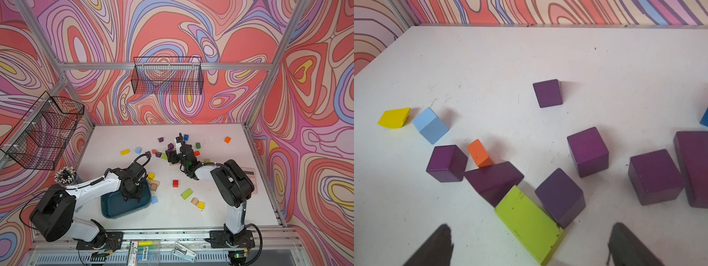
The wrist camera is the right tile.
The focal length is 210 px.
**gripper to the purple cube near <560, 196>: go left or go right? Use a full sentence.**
To reach the purple cube near <560, 196>, the hand has to go right.

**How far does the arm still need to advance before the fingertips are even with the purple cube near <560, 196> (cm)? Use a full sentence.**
The along-axis distance from the fingertips to the purple cube near <560, 196> works out to 6.6 cm.

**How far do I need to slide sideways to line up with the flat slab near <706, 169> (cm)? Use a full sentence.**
Measured left/right from the fingertips, the flat slab near <706, 169> sits 14.2 cm to the right.

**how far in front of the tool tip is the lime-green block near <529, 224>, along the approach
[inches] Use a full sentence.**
Looking down the gripper's axis, the fingertips are behind the lime-green block near <529, 224> by 2.5 in.

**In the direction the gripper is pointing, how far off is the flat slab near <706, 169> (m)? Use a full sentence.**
For the fingertips to be even with the flat slab near <706, 169>, the arm must advance 0.073 m.

